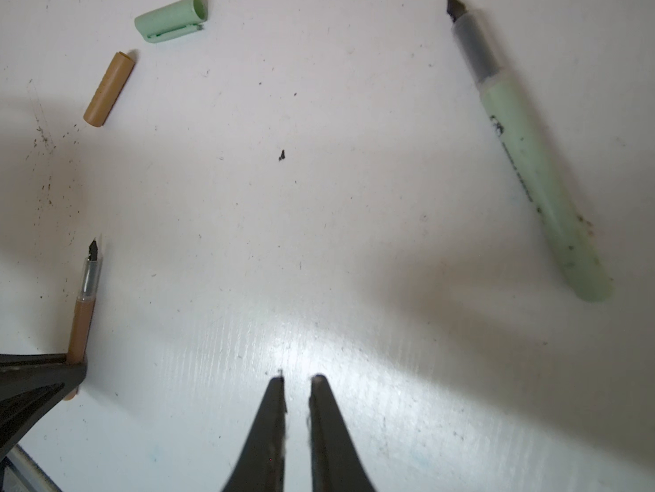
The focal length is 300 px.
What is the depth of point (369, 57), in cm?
14.5
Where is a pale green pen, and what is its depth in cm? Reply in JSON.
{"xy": [527, 159], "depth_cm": 11.0}
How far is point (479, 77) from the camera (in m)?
0.120
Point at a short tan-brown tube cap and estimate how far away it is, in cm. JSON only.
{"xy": [108, 90], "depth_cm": 22.2}
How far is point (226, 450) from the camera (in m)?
0.175
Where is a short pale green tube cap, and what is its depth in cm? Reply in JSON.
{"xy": [169, 19], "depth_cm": 19.4}
